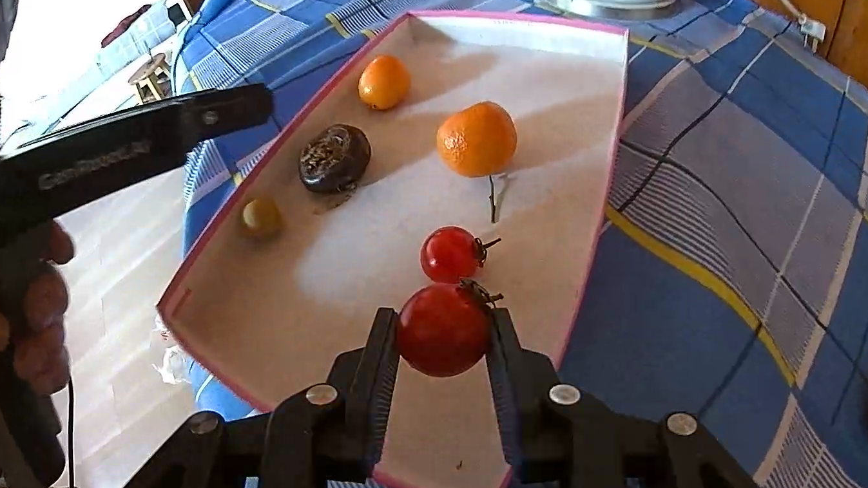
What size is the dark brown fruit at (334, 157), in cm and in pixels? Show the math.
Physical size ≈ 4.3 cm
Endpoints: (320, 194), (348, 125)
Size in the image = √((348 − 320)² + (194 − 125)²) = 74 px
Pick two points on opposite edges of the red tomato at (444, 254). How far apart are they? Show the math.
Physical size ≈ 2.7 cm
Endpoints: (420, 254), (484, 254)
Size in the image = 484 − 420 = 64 px
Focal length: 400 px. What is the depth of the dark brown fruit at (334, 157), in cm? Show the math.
Depth = focal length × physical size / size in the image = 400 × 4.3 / 74 = 23.2 cm
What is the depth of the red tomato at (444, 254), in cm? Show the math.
Depth = focal length × physical size / size in the image = 400 × 2.7 / 64 = 16.9 cm
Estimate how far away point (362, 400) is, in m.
0.075
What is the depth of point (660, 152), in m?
0.201
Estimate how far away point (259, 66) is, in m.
0.336
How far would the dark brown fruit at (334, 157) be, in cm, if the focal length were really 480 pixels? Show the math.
Depth = focal length × physical size / size in the image = 480 × 4.3 / 74 = 27.9 cm
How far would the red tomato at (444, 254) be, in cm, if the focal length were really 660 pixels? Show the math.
Depth = focal length × physical size / size in the image = 660 × 2.7 / 64 = 27.8 cm
